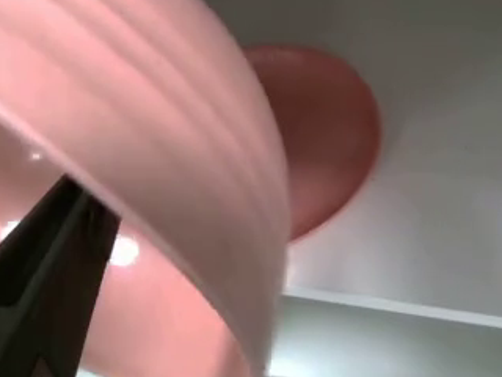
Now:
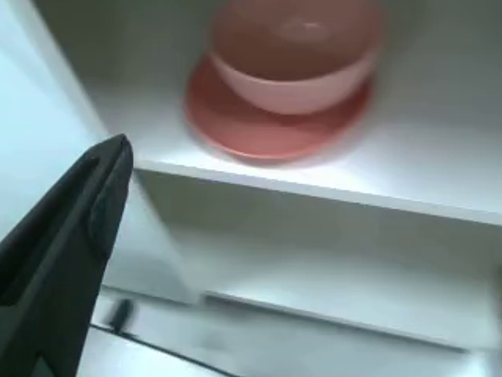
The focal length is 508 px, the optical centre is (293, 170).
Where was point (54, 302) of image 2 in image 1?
on the gripper
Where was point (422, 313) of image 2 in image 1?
out of view
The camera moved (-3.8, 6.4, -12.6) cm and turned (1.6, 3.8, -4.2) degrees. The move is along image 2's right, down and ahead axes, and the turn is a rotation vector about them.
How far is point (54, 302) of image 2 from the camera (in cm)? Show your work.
Same point in image 1: it moves with the camera, so can't triangulate
Depth by eye: about 8.1 cm
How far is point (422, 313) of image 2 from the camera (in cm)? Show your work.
Same point in image 1: out of view, so can't triangulate
Depth by eye: about 60.8 cm
